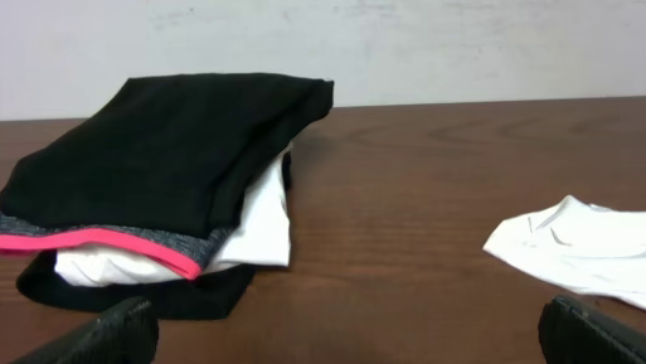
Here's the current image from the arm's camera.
**Question:** How far off is the spot at pixel x=433, y=251 from whoever took this picture, in cm? Leave out the unit.
**Answer:** 34.7

**Question:** How far off is the spot at pixel x=176, y=287 from whoever took this picture, in cm? Leave out the unit.
**Answer:** 31.0

**Question:** How far off is the spot at pixel x=548, y=54 from whoever took this picture, in cm? Leave out the unit.
**Answer:** 57.7

**Question:** How far off is the spot at pixel x=72, y=147 from whoever took this picture, in cm? Leave out the unit.
**Answer:** 32.7

**Question:** How far off is the spot at pixel x=610, y=320 from whoever took this picture, in cm? Leave out the unit.
**Answer:** 7.4

**Question:** How far off is the spot at pixel x=455, y=71 from whoever took this picture, in cm? Leave out the unit.
**Answer:** 59.0

